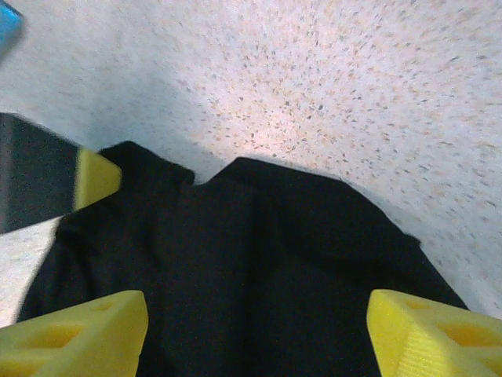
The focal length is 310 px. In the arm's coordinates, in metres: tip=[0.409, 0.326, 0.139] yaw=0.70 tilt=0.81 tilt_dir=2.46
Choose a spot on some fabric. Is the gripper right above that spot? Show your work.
Fabric: pixel (256, 263)
Spot straight below the gripper: (281, 302)
Gap right in the image ≈ -0.012 m
Gap up in the image ≈ 0.020 m
Image right, in the arm's axes = (cos(yaw), sin(yaw)) = (cos(0.70), sin(0.70)) = (0.765, 0.644)
Image up, in the arm's axes = (-sin(yaw), cos(yaw)) = (-0.644, 0.765)
Move = gap right · image right + gap up · image up = -0.012 · (0.765, 0.644) + 0.020 · (-0.644, 0.765) = (-0.022, 0.008) m
Target = tip + move = (0.409, 0.326) + (-0.022, 0.008) = (0.387, 0.334) m
Distance to move = √((-0.022)² + 0.008²) = 0.023 m
Lined up (within 0.02 m)? 0.023 ≥ 0.02, so no
